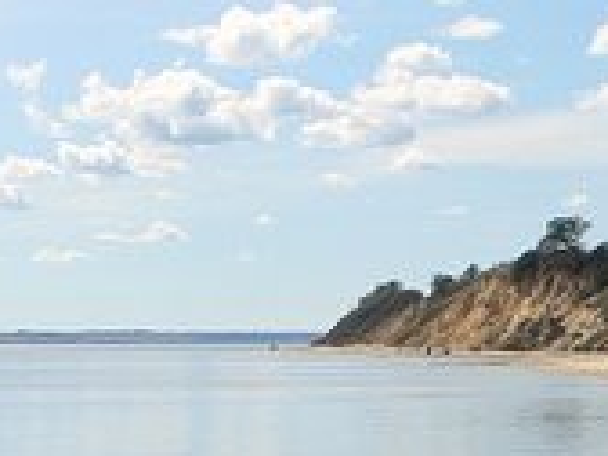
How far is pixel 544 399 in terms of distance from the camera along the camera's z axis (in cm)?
6680

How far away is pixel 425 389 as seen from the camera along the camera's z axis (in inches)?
3078

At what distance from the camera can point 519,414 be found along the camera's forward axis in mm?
57166

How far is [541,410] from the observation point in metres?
59.1

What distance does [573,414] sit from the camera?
5660cm

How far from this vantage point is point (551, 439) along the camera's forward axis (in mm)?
45716

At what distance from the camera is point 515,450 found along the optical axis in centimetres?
4265

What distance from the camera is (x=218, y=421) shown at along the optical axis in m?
56.1
